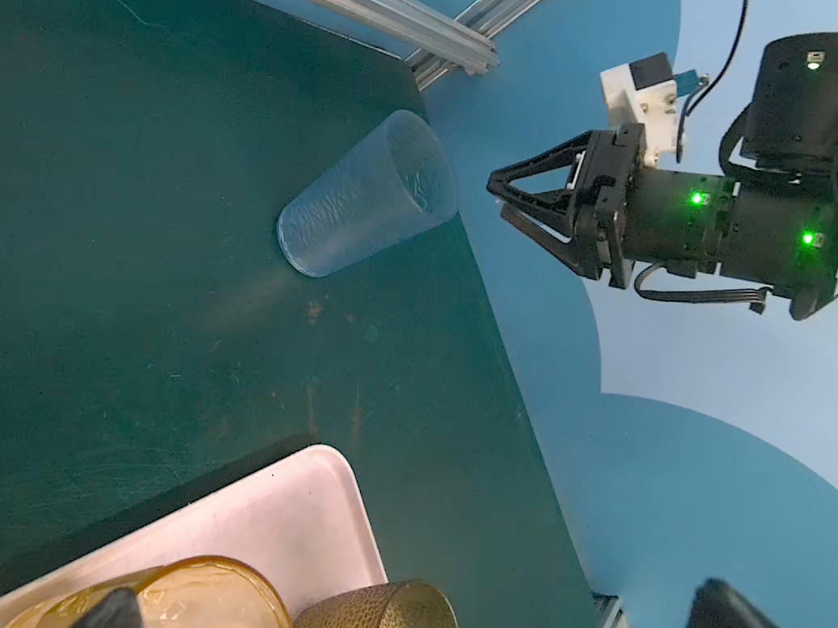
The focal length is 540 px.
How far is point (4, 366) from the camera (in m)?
0.28
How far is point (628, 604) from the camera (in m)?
0.69
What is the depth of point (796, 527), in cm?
57.7
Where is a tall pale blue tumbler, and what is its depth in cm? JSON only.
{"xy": [381, 197], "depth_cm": 38.5}
